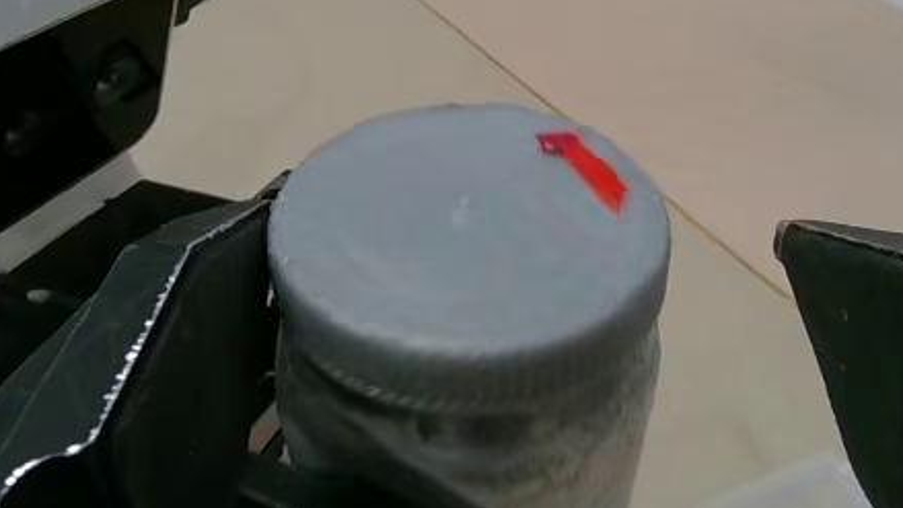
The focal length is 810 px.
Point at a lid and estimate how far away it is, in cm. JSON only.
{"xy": [470, 241], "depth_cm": 9.2}
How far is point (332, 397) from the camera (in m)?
0.09
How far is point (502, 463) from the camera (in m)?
0.09
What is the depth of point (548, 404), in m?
0.09
